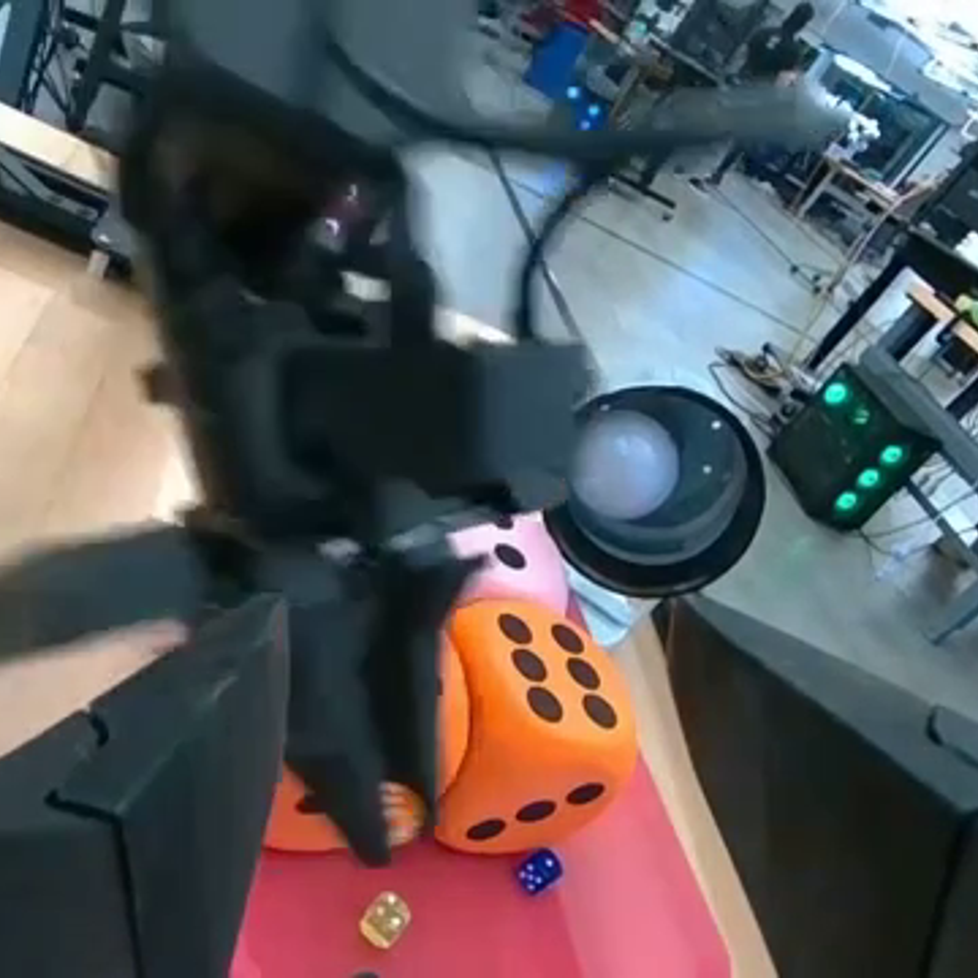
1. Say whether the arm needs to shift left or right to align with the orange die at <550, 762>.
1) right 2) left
1)
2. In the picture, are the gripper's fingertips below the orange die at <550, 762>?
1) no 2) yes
1)
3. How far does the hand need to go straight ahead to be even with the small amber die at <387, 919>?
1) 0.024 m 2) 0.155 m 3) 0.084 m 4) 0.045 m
2)
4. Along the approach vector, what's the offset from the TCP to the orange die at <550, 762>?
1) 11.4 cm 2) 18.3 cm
2)
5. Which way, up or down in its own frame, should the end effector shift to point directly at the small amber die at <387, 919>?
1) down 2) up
1)
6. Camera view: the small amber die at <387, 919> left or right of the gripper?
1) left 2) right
1)
